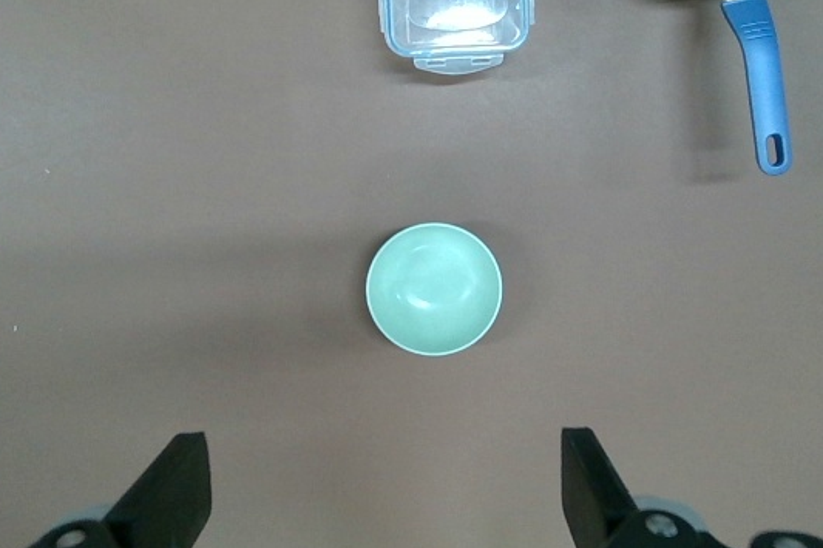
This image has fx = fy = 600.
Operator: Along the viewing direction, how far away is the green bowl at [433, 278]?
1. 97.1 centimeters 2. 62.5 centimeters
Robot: 2
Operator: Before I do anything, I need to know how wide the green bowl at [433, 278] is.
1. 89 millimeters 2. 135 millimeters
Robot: 2
